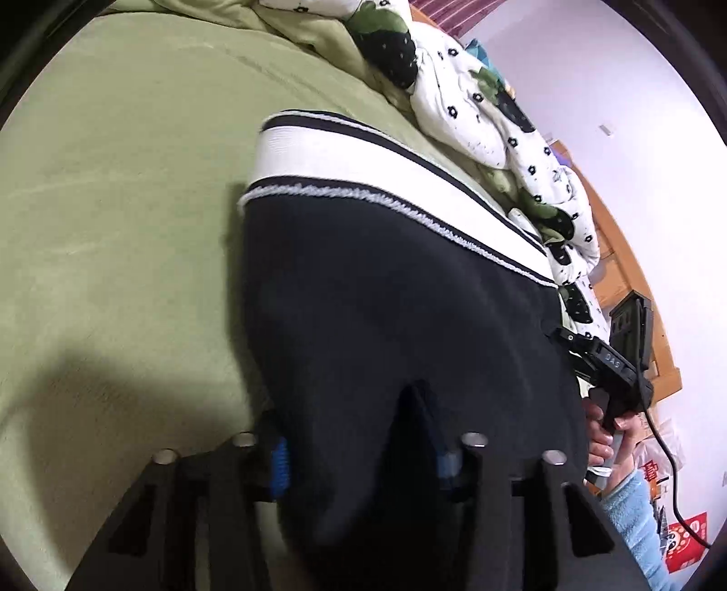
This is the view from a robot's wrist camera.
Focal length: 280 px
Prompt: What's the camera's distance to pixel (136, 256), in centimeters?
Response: ~8.4 cm.

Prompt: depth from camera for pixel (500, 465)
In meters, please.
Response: ~0.064 m.

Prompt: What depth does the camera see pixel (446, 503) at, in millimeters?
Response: ~67 mm.

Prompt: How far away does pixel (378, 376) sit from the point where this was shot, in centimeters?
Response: ~10.6 cm.

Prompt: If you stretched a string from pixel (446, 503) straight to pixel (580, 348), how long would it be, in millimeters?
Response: ~242 mm.

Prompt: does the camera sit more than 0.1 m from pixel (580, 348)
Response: Yes.

